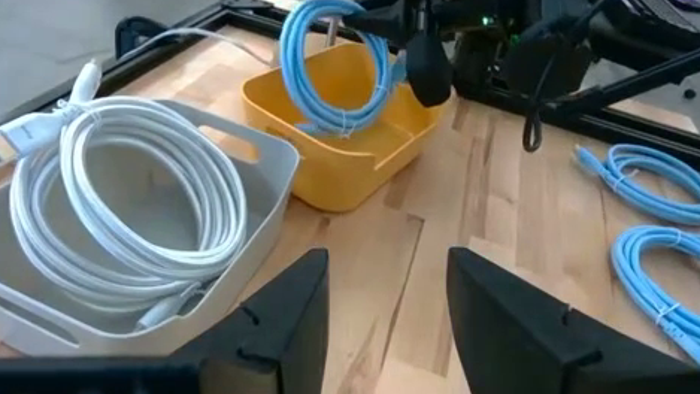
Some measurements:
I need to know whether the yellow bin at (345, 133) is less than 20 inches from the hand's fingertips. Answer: Yep
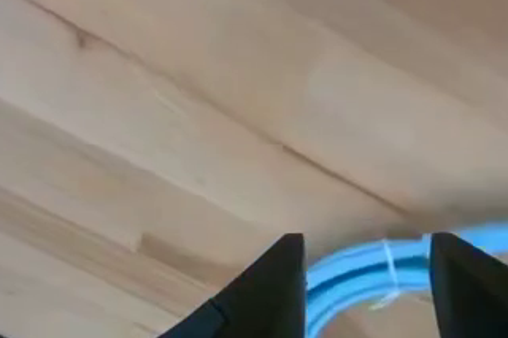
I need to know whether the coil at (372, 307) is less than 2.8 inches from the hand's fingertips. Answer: Nope
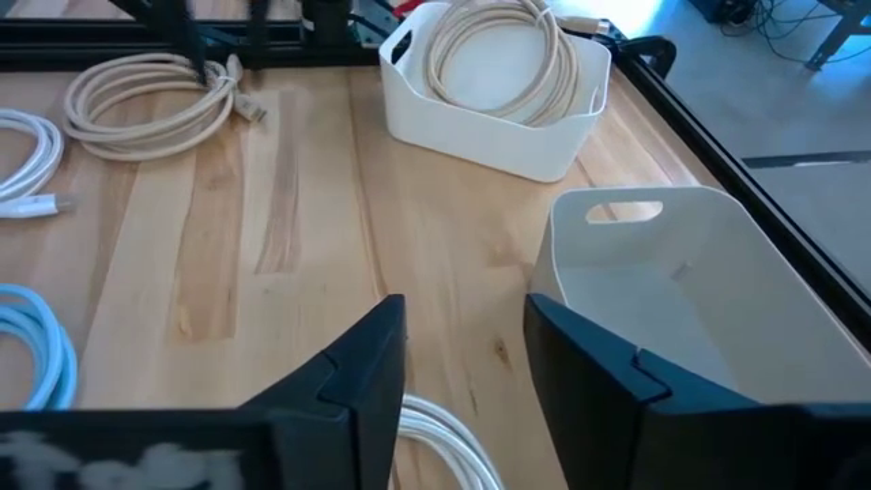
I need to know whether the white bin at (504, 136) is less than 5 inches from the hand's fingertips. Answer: Nope
